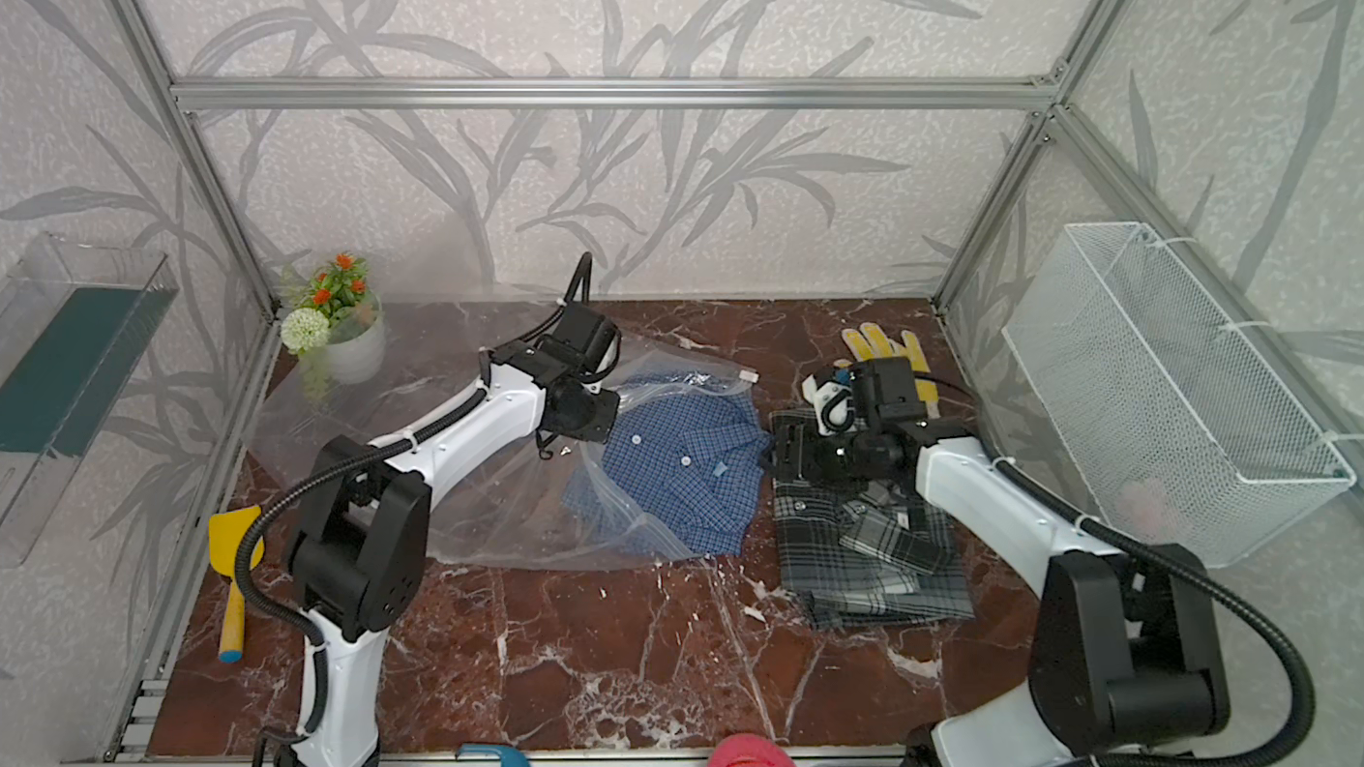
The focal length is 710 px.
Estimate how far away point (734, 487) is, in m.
0.978
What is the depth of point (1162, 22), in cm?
82.0
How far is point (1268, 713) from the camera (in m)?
0.696
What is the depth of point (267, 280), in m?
1.195
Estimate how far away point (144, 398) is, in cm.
94.1
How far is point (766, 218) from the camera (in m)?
1.155
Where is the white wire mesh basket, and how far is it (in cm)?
(1201, 427), 62.7 cm
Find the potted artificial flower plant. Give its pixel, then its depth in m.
(339, 334), 1.007 m
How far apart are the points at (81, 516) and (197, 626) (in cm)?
18.9
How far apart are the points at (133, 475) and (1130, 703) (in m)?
1.031
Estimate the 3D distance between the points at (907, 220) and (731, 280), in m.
0.295
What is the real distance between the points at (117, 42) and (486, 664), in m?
0.884
